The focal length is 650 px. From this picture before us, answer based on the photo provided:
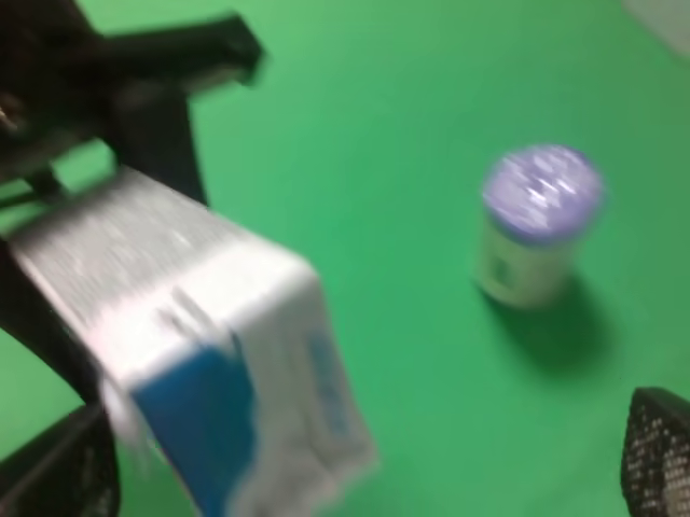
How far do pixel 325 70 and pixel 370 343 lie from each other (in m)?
0.245

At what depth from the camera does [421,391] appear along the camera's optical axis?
446 millimetres

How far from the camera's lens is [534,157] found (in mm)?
372

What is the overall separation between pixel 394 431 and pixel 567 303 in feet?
0.491

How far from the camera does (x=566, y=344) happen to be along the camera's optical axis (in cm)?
44.8

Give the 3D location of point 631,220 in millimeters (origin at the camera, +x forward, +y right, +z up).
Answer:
(478, 205, 28)

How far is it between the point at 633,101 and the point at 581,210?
0.689 ft

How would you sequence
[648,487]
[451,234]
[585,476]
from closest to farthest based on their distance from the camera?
1. [648,487]
2. [585,476]
3. [451,234]

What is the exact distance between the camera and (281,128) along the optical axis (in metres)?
0.542

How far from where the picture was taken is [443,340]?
1.502 ft

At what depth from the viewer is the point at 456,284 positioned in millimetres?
472

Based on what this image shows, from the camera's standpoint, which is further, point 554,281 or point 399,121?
point 399,121

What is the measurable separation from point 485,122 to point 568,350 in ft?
0.632

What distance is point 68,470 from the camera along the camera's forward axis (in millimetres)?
93

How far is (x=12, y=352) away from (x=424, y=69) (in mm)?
380

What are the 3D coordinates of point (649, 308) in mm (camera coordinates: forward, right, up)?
(451, 206, -34)

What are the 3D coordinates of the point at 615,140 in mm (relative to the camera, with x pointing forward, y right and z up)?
(506, 204, 91)

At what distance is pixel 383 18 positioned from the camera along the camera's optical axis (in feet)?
1.904

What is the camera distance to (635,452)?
0.112m

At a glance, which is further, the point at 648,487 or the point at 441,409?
the point at 441,409

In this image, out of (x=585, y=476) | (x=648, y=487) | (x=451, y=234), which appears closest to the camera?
(x=648, y=487)

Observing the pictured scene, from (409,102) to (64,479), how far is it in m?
0.484

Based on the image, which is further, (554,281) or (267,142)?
(267,142)
